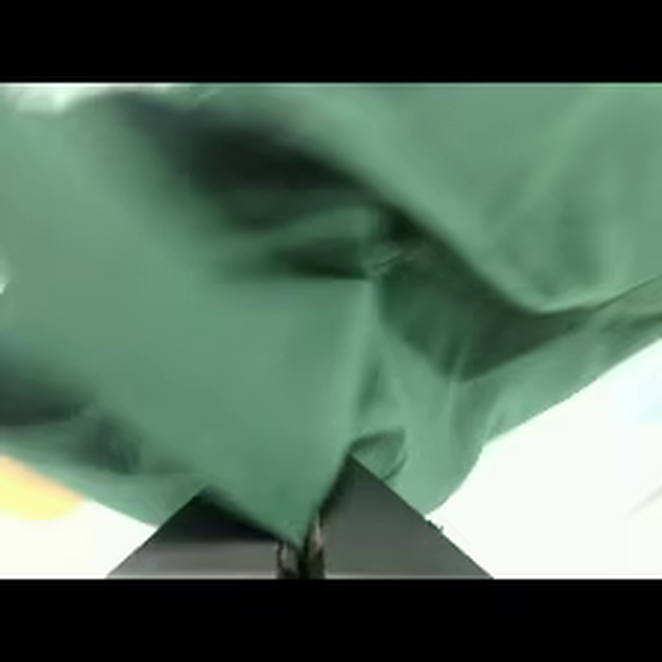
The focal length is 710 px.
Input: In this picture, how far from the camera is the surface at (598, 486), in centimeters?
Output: 45.3 centimeters
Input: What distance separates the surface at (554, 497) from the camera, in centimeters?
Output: 42.9 centimeters
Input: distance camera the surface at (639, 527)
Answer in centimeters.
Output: 48.8 centimeters
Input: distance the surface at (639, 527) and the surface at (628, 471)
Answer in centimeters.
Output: 5.0 centimeters
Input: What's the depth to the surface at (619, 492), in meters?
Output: 0.467 meters
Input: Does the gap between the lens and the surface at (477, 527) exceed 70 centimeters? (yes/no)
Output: no
